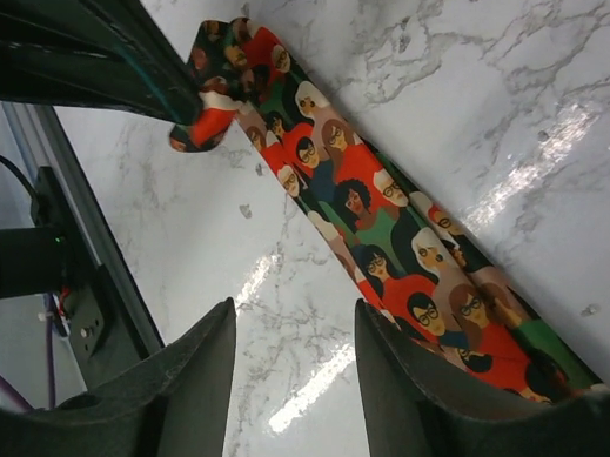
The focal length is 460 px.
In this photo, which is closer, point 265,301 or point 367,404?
point 367,404

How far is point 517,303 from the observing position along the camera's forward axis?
14.9 cm

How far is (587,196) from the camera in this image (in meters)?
0.140

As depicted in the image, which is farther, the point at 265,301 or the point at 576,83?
the point at 265,301

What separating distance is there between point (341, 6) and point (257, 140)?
0.073 m

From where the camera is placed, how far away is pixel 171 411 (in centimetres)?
7.2

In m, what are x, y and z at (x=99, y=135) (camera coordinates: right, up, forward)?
(-0.173, 0.078, 0.387)

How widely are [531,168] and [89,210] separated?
15.11 inches

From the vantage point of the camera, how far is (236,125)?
0.845ft

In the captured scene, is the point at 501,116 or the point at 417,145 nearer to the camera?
the point at 501,116

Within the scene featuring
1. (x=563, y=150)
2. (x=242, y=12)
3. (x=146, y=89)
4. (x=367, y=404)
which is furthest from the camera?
(x=242, y=12)

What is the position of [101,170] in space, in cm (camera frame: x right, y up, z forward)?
(-17.2, 4.9, 38.8)

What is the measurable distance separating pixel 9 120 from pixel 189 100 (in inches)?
19.67

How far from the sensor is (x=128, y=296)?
0.370 m

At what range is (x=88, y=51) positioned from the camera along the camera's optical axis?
6.37 inches

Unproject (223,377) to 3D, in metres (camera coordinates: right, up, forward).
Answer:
(-0.021, -0.039, 0.119)

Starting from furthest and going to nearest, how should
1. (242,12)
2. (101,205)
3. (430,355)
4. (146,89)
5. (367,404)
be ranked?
(101,205) → (242,12) → (146,89) → (367,404) → (430,355)

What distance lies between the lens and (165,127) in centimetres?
31.1

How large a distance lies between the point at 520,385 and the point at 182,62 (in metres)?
0.166

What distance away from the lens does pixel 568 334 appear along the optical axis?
14.5 cm

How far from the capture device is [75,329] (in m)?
0.425

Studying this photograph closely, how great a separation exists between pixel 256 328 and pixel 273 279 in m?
0.033

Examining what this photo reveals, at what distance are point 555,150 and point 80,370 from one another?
1.439 ft
